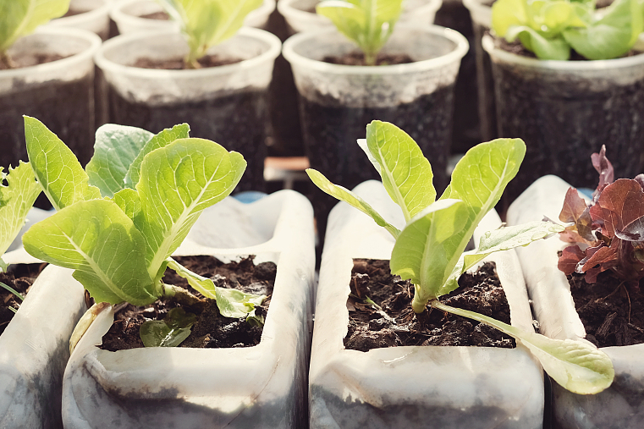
Operator: Of the pot rim @ [7, 74] and the green lettuce seedling @ [454, 231], which has the smaller depth?
A. the green lettuce seedling B. the pot rim
Robot: A.
Operator: Of the surface at [564, 37] and the green leaf @ [181, 191], which has the smaller depth?
A. the surface at [564, 37] B. the green leaf @ [181, 191]
Robot: B.
Operator: Of the surface at [107, 361] and the surface at [579, 46], which has the smaller depth?
A. the surface at [579, 46] B. the surface at [107, 361]
Robot: B.
Operator: Not the pixel distance, the real one: how far is the green lettuce seedling @ [454, 231] from the pot rim @ [7, 74]?
A. 35.7cm B. 19.1cm C. 66.8cm
Robot: A.
